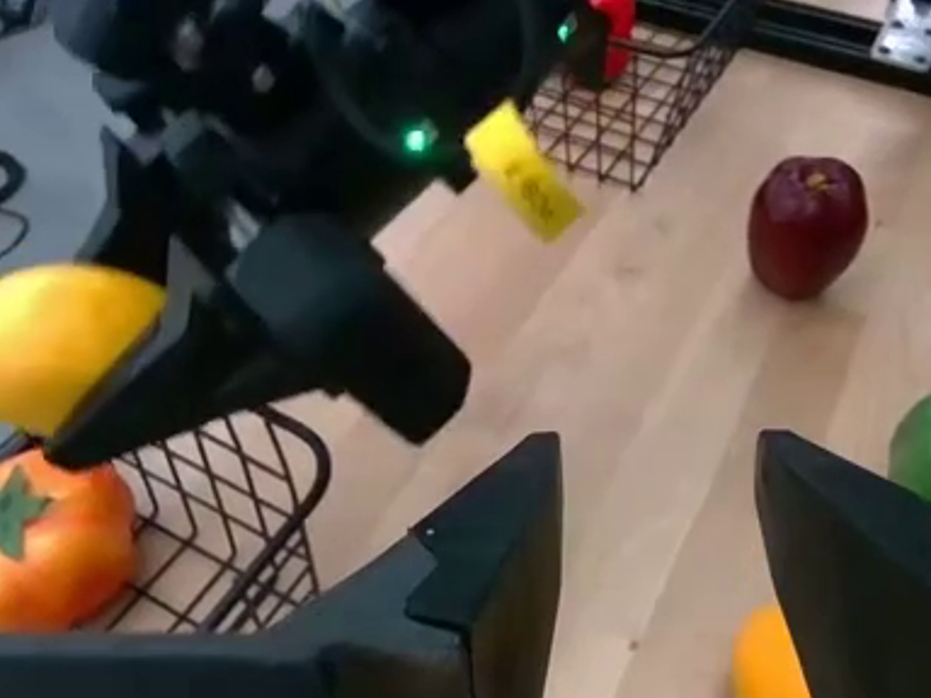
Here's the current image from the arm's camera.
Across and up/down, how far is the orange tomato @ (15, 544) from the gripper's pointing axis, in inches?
left 9.5 in and down 5.1 in
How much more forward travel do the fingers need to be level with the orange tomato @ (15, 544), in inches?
6.7 in
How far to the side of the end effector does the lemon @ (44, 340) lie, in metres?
left 0.158 m
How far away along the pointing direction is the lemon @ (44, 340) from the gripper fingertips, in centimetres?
10.4 cm
